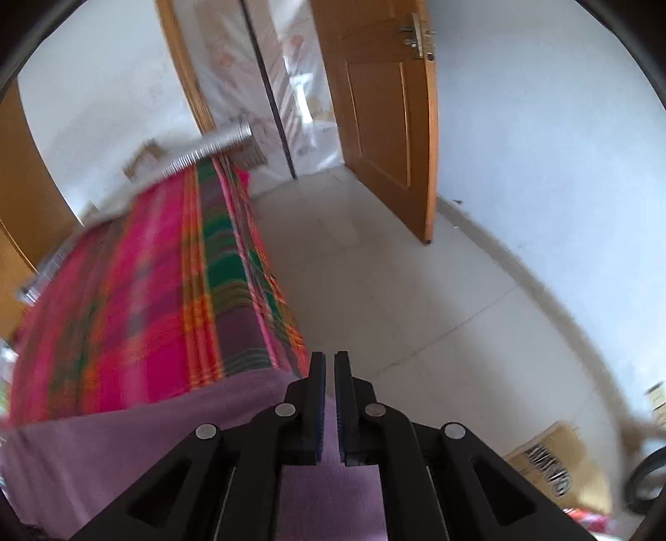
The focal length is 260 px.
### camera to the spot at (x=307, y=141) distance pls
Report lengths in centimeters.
161.3 cm.

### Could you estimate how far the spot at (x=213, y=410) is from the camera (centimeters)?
11.5 cm.

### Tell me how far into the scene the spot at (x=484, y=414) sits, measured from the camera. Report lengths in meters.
0.649 m.

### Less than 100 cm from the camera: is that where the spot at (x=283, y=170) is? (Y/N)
N.

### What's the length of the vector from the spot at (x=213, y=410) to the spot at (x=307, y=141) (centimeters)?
189.1 cm.

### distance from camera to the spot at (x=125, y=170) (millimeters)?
915 mm.

